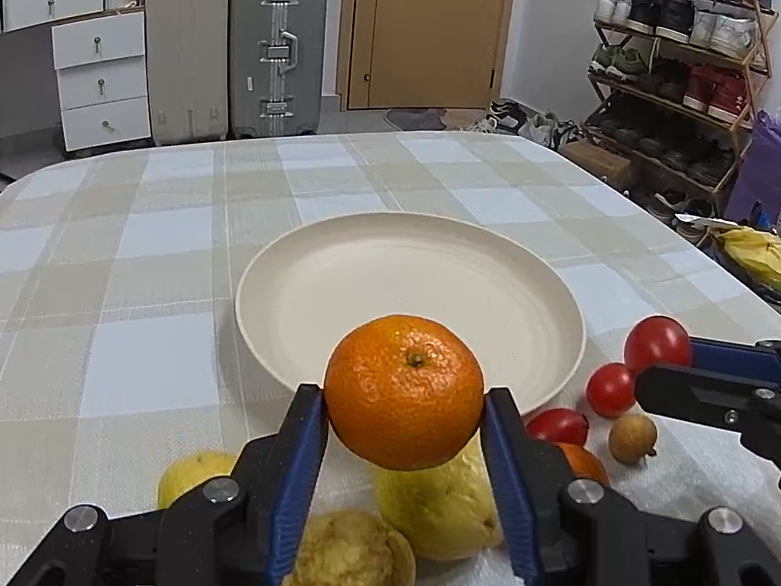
<question>farther from camera: the shoe rack or the orange located at <404, 388>?
A) the shoe rack B) the orange</question>
<answer>A</answer>
<question>Planning a pinch grasp on the orange located at <404, 388>: how wide is it?
A) 2.6 cm B) 3.9 cm</question>
<answer>B</answer>
